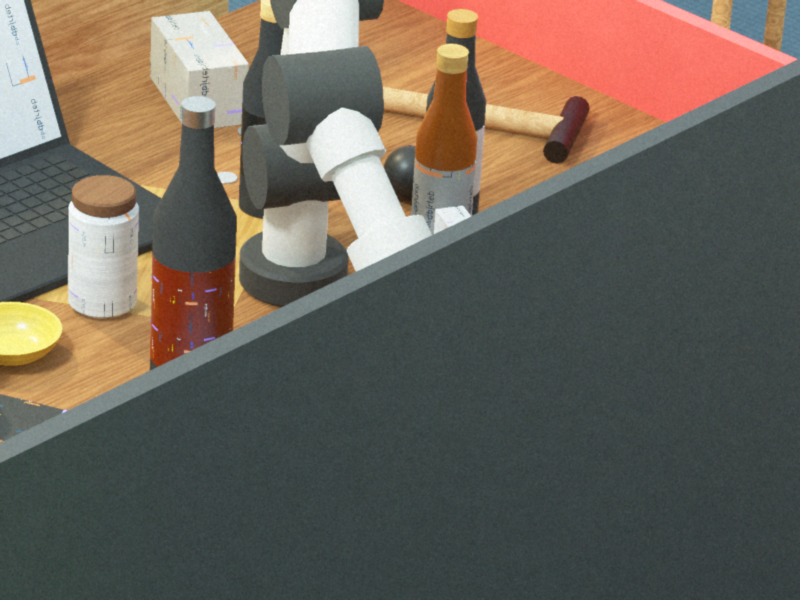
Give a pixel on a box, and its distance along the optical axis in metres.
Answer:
[197, 64], 3.720 metres

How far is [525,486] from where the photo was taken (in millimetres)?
3085

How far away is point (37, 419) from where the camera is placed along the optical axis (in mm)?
3192

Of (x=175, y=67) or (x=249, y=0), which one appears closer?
(x=175, y=67)

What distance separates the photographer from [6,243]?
3.494 meters

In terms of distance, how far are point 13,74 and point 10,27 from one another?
4.8 cm

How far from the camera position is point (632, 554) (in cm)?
326.8

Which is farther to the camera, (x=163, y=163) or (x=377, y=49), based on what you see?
(x=377, y=49)

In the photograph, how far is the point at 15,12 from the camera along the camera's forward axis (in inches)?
143.29

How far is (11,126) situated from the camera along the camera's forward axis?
3635 millimetres

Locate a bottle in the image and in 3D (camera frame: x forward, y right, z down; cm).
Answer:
(192, 246), at (317.6, -18.6, -4.8)

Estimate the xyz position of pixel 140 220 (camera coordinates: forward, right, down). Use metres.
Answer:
(3.549, -0.260, -0.080)

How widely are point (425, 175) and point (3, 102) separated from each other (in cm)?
46.8

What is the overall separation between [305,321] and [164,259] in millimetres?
465

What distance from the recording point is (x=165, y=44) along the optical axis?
377.5cm

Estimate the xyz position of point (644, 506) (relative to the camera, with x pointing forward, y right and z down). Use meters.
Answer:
(3.251, 0.224, 0.189)

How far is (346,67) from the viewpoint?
123.29 inches

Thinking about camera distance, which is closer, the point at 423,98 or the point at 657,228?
the point at 657,228

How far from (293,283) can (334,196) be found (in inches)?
3.68
